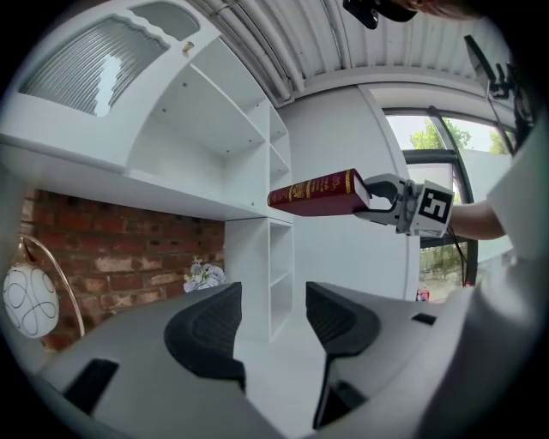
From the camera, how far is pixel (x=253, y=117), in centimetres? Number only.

56.7

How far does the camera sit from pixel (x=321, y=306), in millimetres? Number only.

73

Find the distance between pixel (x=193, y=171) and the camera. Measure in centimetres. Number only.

45.2

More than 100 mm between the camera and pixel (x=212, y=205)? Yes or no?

yes

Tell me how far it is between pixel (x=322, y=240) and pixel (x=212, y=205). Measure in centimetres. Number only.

86.1

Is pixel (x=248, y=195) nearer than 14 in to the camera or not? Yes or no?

no

